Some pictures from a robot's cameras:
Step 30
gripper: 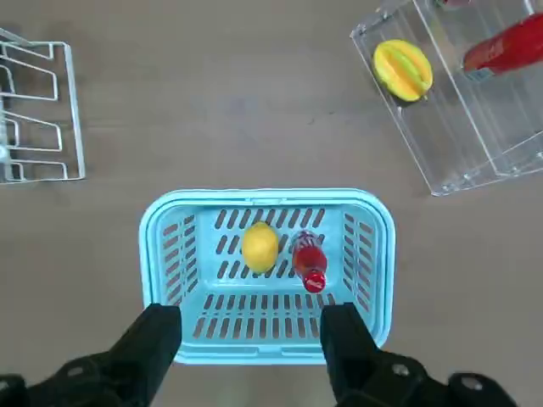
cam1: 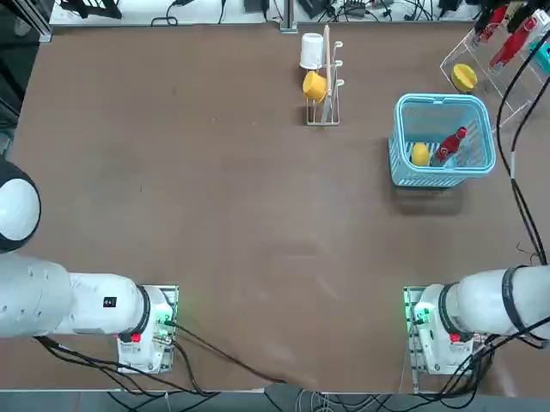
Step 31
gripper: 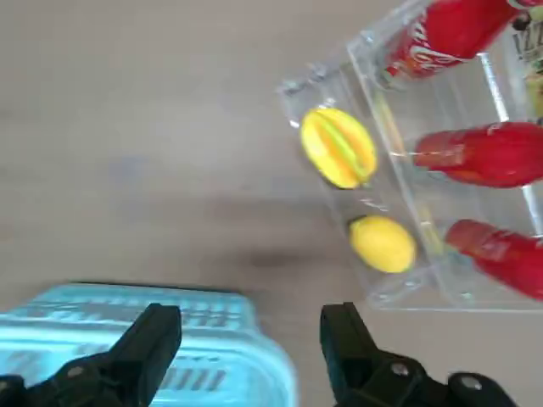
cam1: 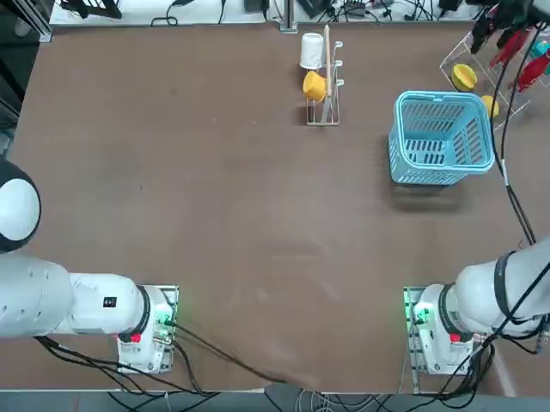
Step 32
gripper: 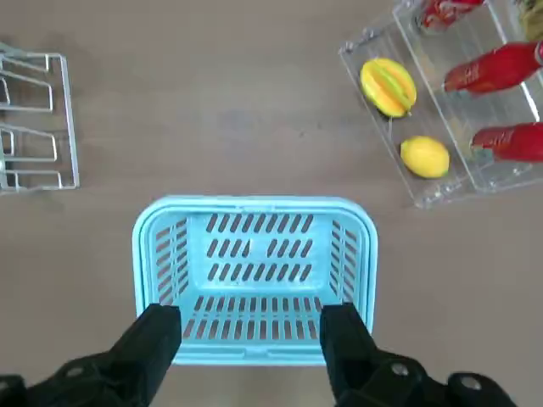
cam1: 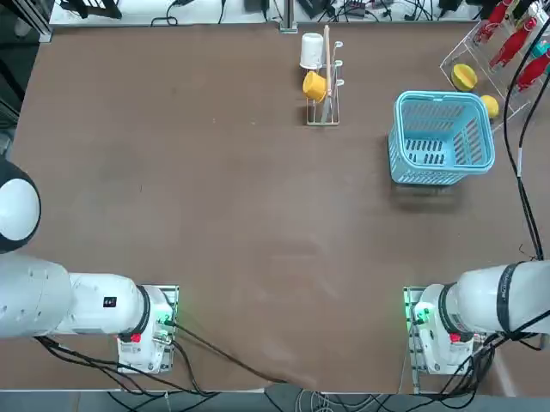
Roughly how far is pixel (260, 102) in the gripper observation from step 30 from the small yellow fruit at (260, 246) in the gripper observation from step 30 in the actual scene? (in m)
Close to 0.243 meters.
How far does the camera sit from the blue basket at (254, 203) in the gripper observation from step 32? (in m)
Around 0.427 meters.
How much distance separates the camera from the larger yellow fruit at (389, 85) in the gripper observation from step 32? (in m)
Depth: 0.513 meters.
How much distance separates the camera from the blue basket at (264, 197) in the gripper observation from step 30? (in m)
0.405 meters or so.
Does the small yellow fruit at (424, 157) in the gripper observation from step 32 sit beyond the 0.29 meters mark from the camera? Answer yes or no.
yes
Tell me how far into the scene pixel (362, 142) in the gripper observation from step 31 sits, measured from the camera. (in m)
Roughly 0.375 meters.
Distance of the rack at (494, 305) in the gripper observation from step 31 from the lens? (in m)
0.473 meters or so.
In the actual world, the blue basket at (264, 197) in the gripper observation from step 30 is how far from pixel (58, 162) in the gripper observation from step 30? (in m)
Straight line: 0.414 meters.
